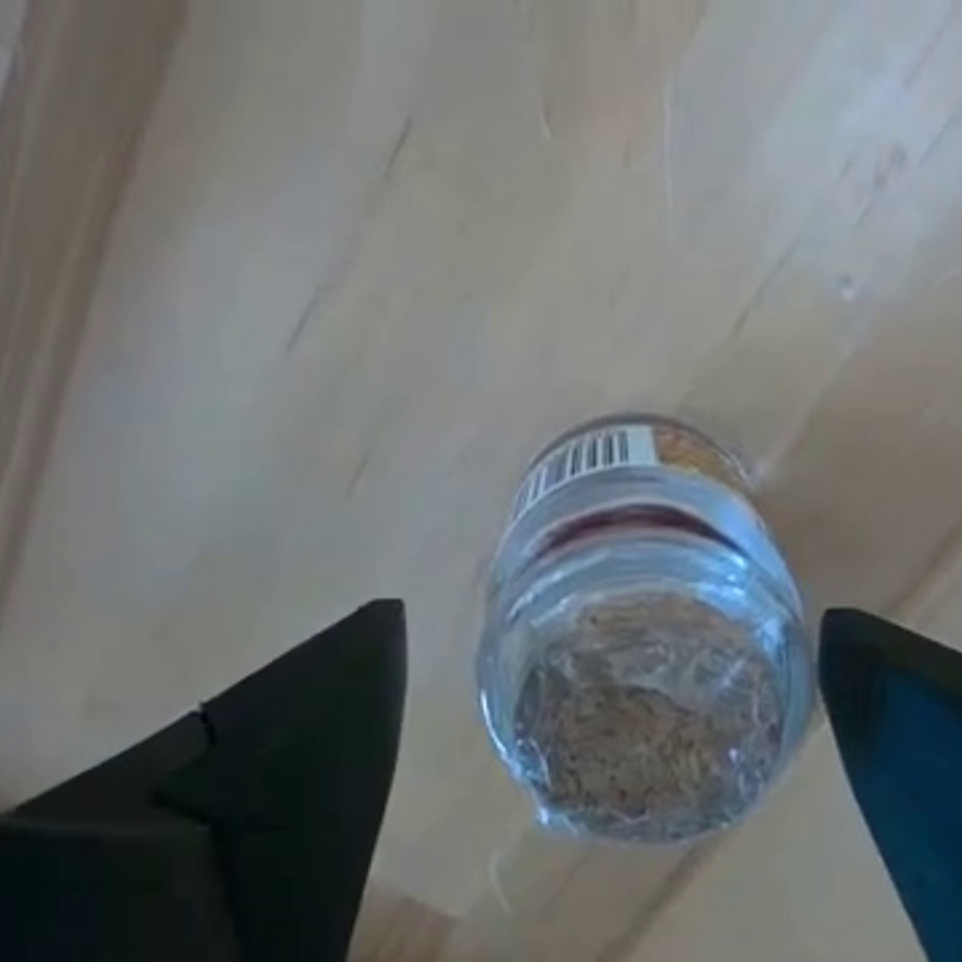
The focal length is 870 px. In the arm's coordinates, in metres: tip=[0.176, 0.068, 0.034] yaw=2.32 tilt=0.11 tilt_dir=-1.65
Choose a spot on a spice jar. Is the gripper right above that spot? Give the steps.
Spice jar: pixel (645, 658)
Spot straight below the gripper: (617, 639)
Offset right in the picture ≈ 0.003 m
Offset up in the picture ≈ 0.007 m (measured in the arm's xy plane; from this camera angle, the point appears below the landing spot)
Picture right, in the arm's axes = (cos(yaw), sin(yaw)) = (cos(2.32), sin(2.32)) = (-0.681, 0.732)
Picture up, in the arm's axes = (-sin(yaw), cos(yaw)) = (-0.732, -0.681)
Move = offset right × picture right + offset up × picture up = 0.003 × (-0.681, 0.732) + 0.007 × (-0.732, -0.681) = (-0.007, -0.003) m
Target = tip + move = (0.176, 0.068) + (-0.007, -0.003) = (0.169, 0.065) m
Distance to move = √((-0.007)² + (-0.003)²) = 0.008 m
Lined up (within 0.02 m)? 0.008 < 0.02, so yes
